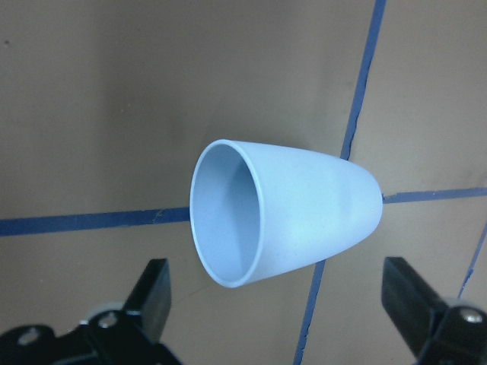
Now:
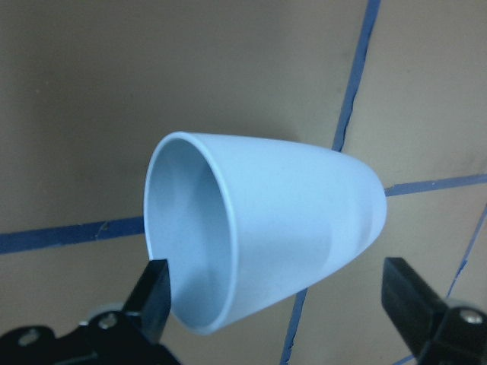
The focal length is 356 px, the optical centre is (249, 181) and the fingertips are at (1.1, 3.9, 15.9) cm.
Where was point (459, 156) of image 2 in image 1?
[457, 170]
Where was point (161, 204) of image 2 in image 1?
[204, 196]
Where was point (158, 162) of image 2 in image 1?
[204, 162]
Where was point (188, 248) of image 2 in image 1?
[223, 233]
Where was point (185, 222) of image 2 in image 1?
[221, 211]
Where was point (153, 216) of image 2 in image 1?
[197, 206]
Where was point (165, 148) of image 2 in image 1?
[210, 151]
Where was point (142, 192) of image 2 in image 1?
[189, 186]
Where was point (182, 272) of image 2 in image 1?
[219, 249]
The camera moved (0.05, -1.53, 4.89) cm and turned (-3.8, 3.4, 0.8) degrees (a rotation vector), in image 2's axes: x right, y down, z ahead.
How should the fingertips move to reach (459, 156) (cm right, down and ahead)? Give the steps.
Match in image 1: (457, 170)
Lens distortion: small
With the camera's turn undone = (457, 170) rotated by (3.8, -3.4, -0.8) degrees = (430, 144)
Disparity in x = 430 - 459 = -29 px
Pixels from centre = 430 - 249 = 181 px
Depth = (focal length * move right - pixels from centre * move ahead) / disparity = (356 * 0.05 - 181 * 4.89) / (-29) = (17.8 - 885.09) / (-29) = -867.29 / (-29) = 29.9 cm
Right of the camera = (x - centre x) * depth / focal length = (459 - 249) * 29.9 / 356 = 17.6 cm
Down from the camera = (y - centre y) * depth / focal length = (156 - 181) * 29.9 / 356 = -2.1 cm
From the fingertips = (right, down, depth) - fingertips = (17.6, -2.1, 29.9) - (1.1, 3.9, 15.9) = (16.5, -6.0, 14.0) cm
Between the fingers? no
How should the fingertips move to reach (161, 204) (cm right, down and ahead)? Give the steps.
Match in image 1: (204, 196)
Lens distortion: small
With the camera's turn undone = (204, 196) rotated by (3.8, -3.4, -0.8) degrees = (182, 173)
Disparity in y = 173 - 204 = -31 px
Pixels from centre = 173 - 181 = -8 px
Depth = (focal length * move down - pixels from centre * move ahead) / disparity = (356 * (-1.53) - (-8) * 4.89) / (-31) = (-544.68 - (-39.12)) / (-31) = -505.56 / (-31) = 16.3 cm
Right of the camera = (x - centre x) * depth / focal length = (161 - 249) * 16.3 / 356 = -4.0 cm
Down from the camera = (y - centre y) * depth / focal length = (204 - 181) * 16.3 / 356 = 1.1 cm
From the fingertips = (right, down, depth) - fingertips = (-4.0, 1.1, 16.3) - (1.1, 3.9, 15.9) = (-5.1, -2.8, 0.4) cm
Between the fingers? no
